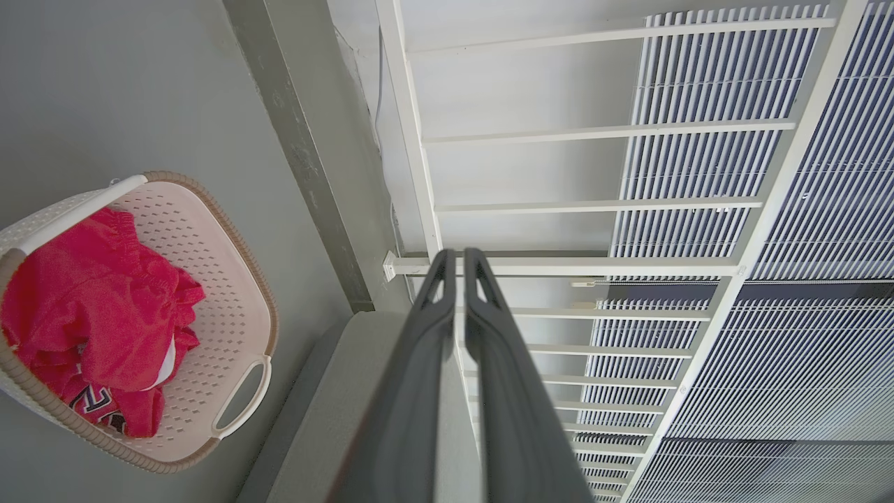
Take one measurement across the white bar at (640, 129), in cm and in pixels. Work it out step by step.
Real size ≈ 76.5 cm
Endpoints: (422, 141), (795, 122)
Apparent size = √((795 - 422)² + (141 - 122)²) = 373 px
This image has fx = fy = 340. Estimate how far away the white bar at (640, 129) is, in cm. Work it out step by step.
Distance = focal length × real size / apparent size = 340 × 76.5 / 373 = 69.7 cm
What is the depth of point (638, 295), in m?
1.05
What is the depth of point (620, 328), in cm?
112.7
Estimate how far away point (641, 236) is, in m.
0.90
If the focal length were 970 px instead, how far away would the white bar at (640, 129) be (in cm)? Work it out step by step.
Distance = focal length × real size / apparent size = 970 × 76.5 / 373 = 198.9 cm
